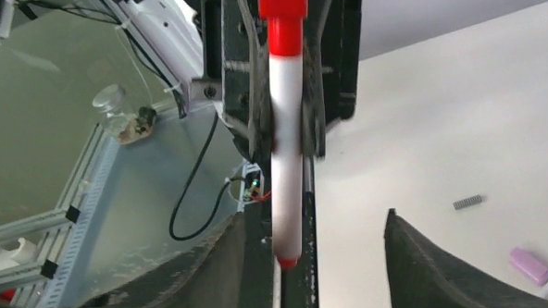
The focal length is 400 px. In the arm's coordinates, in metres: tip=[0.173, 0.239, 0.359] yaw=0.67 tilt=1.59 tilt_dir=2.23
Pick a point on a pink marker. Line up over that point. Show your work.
Pink marker: pixel (530, 265)
Spot straight below the gripper: (315, 222)
Error right in the image: about 0.133 m
Error up in the image: about 0.124 m (as if seen from straight overhead; perspective puts the point's pixel below the landing spot)
Image right, in the arm's axes = (cos(yaw), sin(yaw)) = (cos(0.67), sin(0.67)) = (0.784, 0.621)
Image up, in the arm's axes = (-sin(yaw), cos(yaw)) = (-0.621, 0.784)
Move = error right * image right + error up * image up = 0.133 * (0.784, 0.621) + 0.124 * (-0.621, 0.784) = (0.027, 0.180) m
Target = tip + move = (0.173, 0.239) + (0.027, 0.180) = (0.200, 0.419) m
Distance to move = sqrt(0.027^2 + 0.180^2) = 0.182 m
Lined up to begin with (within 0.02 m)? 0.182 >= 0.02, so no
